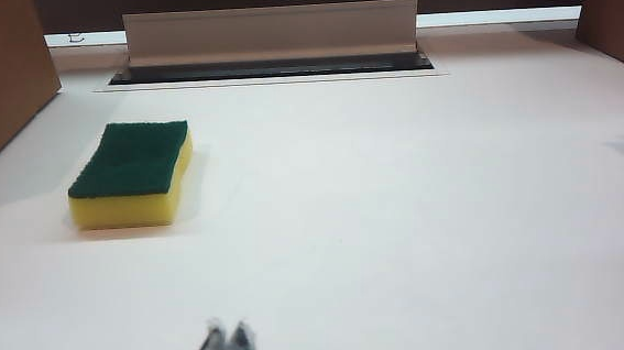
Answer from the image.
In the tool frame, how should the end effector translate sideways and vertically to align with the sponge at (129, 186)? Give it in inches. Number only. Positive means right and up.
[-3.9, -5.0]
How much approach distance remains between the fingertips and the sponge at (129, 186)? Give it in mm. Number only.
214
